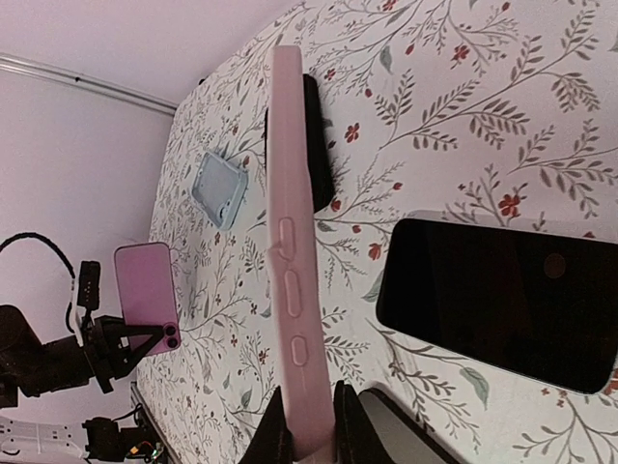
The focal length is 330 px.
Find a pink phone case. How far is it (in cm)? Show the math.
Position in the image: (293, 261)
Edges: (267, 255), (314, 250)
Size in pixels = √((314 − 267)² + (255 − 250)²) = 47 px
Real size ≈ 1.1 cm
Distance = focal length × real size ÷ size in pixels = 330 × 1.1 ÷ 47 = 7.7 cm
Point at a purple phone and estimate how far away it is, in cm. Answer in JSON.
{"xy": [142, 265], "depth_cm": 35.4}
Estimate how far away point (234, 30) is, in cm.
47.6
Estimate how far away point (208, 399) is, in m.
0.37
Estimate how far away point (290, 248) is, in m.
0.08
